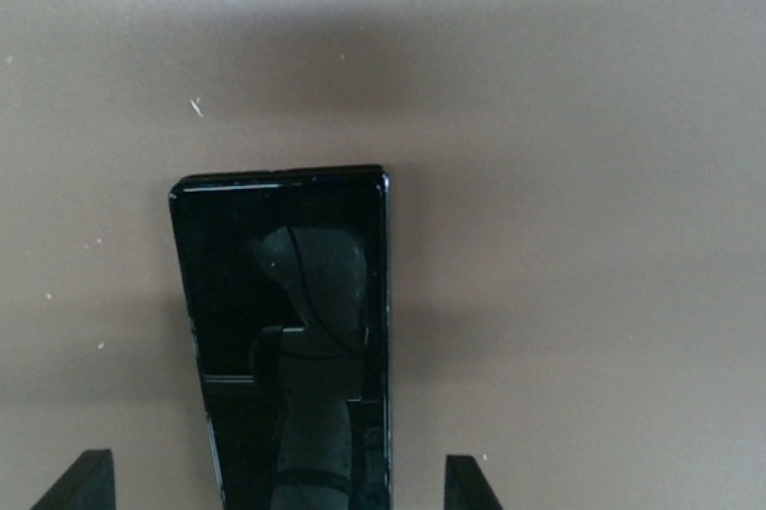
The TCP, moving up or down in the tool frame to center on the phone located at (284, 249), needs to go 6.1 cm up.
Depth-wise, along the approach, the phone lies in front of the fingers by 3.1 cm.
